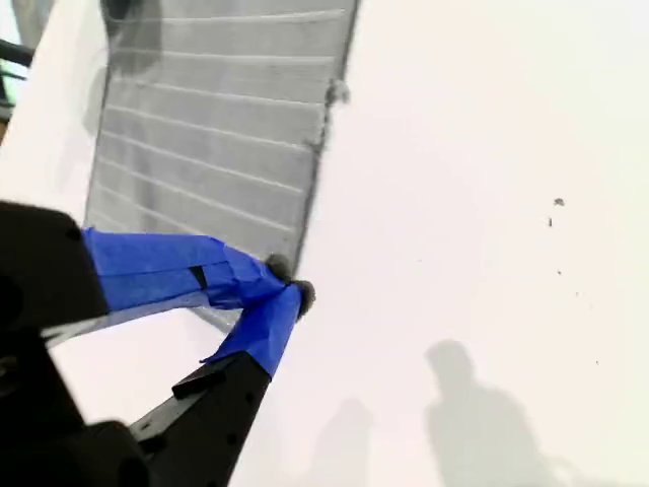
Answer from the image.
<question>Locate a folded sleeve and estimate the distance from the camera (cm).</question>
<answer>I'd need a view that shows the folded sleeve, and this one doesn't.</answer>
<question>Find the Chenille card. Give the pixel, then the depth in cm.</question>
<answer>I can't find the Chenille card in this picture.</answer>
